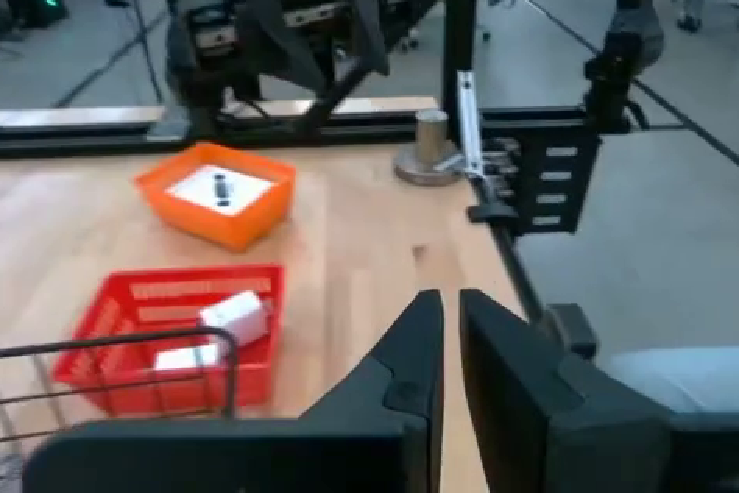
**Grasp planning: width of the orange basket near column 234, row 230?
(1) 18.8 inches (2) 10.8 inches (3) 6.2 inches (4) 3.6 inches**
3

